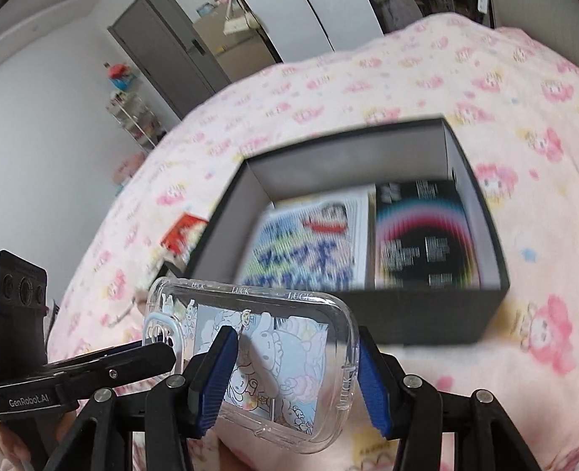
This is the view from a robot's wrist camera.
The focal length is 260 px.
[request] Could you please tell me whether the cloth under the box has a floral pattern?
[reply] Yes, it does.
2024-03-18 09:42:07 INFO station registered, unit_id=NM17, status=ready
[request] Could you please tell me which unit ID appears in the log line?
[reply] The unit ID in the log line is NM17.
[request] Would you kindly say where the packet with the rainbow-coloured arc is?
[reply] Inside the open box.
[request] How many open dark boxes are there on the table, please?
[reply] There is one open dark box.
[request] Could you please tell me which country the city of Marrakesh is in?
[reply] Marrakesh is in Morocco.
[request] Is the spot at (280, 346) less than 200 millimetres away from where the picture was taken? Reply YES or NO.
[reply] YES
